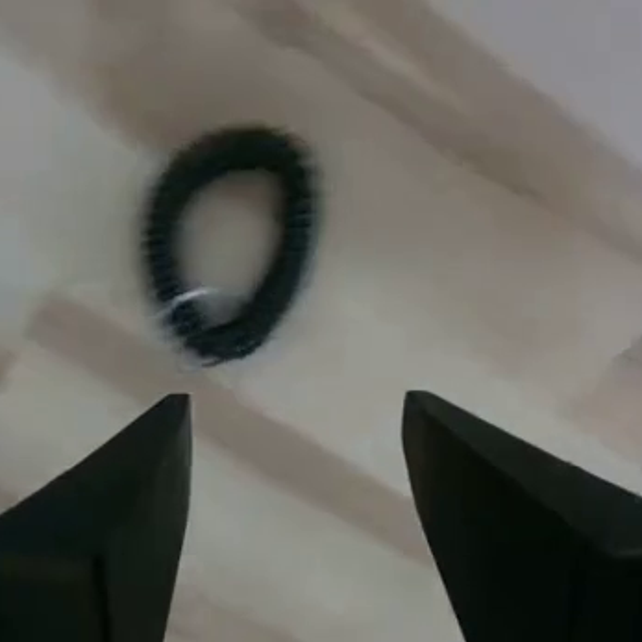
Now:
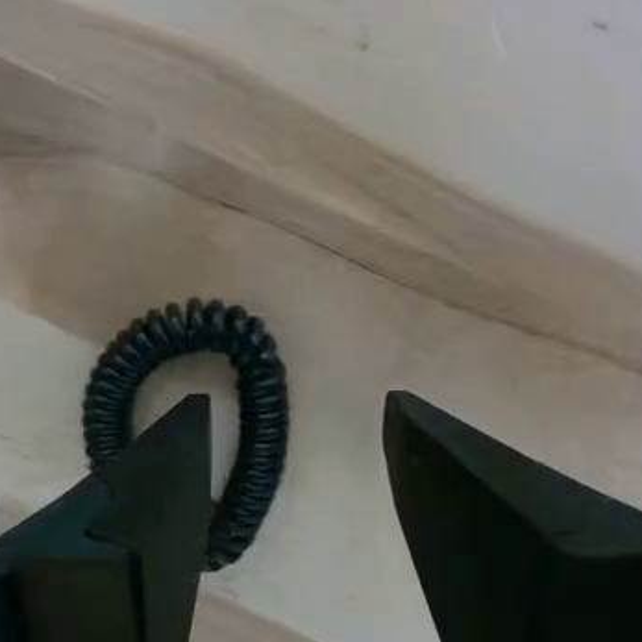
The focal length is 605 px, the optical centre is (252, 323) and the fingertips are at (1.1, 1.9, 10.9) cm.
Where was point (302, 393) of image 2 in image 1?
[333, 216]
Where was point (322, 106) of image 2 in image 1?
out of view
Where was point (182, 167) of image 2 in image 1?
[258, 4]
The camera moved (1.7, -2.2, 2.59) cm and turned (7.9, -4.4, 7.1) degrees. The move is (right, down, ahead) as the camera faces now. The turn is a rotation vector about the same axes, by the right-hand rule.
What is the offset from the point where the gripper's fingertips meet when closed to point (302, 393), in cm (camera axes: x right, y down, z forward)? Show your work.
In image 1: (333, 216)
Lens distortion: small
Corrected for the turn = (333, 216) rotated by (-7.9, 4.4, -7.1) degrees = (370, 288)
Parallax in y = 288 - 393 = -105 px
Pixels from centre = 288 - 323 = -35 px
Depth = (focal length * move down - pixels from centre * move ahead) / parallax = (605 * (-2.2) - (-35) * 2.59) / (-105) = (-1331 - (-90.65)) / (-105) = -1240.35 / (-105) = 11.8 cm
Right of the camera = (x - centre x) * depth / focal length = (302 - 252) * 11.8 / 605 = 1.0 cm
Down from the camera = (y - centre y) * depth / focal length = (393 - 323) * 11.8 / 605 = 1.4 cm
Offset = (right, down, depth) - fingertips = (1.0, 1.4, 11.8) - (1.1, 1.9, 10.9) = (-0.1, -0.5, 0.9) cm
Is that point where the fingertips would close? maybe
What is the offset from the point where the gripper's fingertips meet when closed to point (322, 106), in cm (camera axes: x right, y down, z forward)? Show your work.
In image 1: out of view, so can't triangulate
Estimated depth: about 10.5 cm
Right of the camera = (x - centre x) * depth / focal length = (322 - 252) * 10.5 / 605 = 1.2 cm
Down from the camera = (y - centre y) * depth / focal length = (106 - 323) * 10.5 / 605 = -3.8 cm
Offset = (right, down, depth) - fingertips = (1.2, -3.8, 10.5) - (1.1, 1.9, 10.9) = (0.1, -5.7, -0.4) cm
Is that point where the fingertips would close? no
